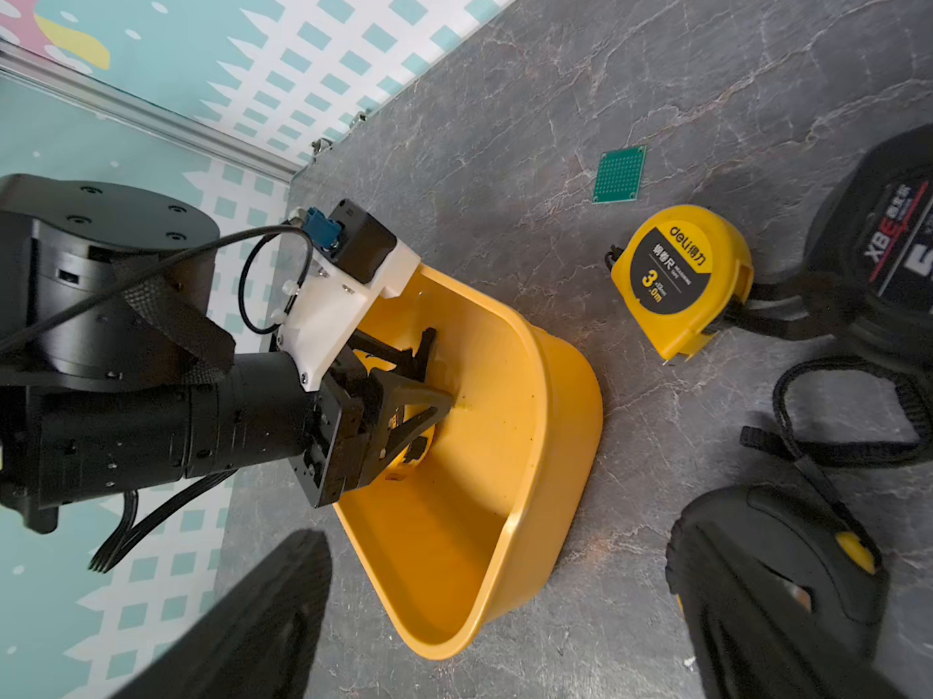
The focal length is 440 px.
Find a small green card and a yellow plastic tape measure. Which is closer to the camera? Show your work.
Small green card: at (617, 183), depth ~ 25.6 cm
Yellow plastic tape measure: at (682, 270), depth ~ 18.9 cm
Compare the depths: 18.9 < 25.6
Closer to the camera: yellow plastic tape measure
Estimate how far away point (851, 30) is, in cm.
18.4
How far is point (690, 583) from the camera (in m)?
0.095
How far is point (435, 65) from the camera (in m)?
0.454
